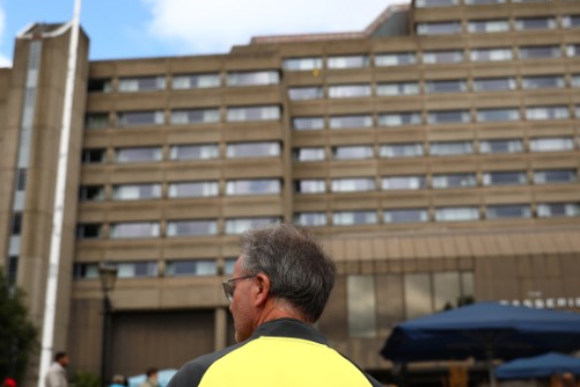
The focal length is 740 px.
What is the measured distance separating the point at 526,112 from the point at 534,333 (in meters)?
44.9

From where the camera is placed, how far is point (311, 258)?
204 centimetres

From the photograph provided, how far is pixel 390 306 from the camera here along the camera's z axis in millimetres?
41402

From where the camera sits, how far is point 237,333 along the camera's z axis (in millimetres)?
2062

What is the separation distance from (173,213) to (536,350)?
127ft

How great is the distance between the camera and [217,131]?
51833 mm

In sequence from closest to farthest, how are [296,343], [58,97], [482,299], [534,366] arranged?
[296,343] < [534,366] < [482,299] < [58,97]

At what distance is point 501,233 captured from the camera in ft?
145

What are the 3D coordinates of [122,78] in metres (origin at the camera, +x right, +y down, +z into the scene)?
(-12.30, -8.45, 54.23)

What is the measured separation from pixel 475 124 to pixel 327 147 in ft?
36.2

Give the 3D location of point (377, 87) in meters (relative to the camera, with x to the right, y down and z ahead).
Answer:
(6.65, -8.01, 55.52)

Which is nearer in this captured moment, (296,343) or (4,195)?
(296,343)

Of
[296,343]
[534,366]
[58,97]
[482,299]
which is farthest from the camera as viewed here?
[58,97]

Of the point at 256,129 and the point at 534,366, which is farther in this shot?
the point at 256,129

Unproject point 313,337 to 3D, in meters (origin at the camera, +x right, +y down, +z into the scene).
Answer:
(0.06, 0.36, 1.86)

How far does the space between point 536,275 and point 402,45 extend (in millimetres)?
22613

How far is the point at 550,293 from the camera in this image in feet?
135

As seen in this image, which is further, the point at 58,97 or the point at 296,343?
the point at 58,97

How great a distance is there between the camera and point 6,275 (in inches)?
1765

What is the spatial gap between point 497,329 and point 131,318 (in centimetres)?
3937

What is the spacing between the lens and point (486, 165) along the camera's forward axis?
52986 mm

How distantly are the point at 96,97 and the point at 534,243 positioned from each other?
31.9m

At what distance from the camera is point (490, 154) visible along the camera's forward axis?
175ft
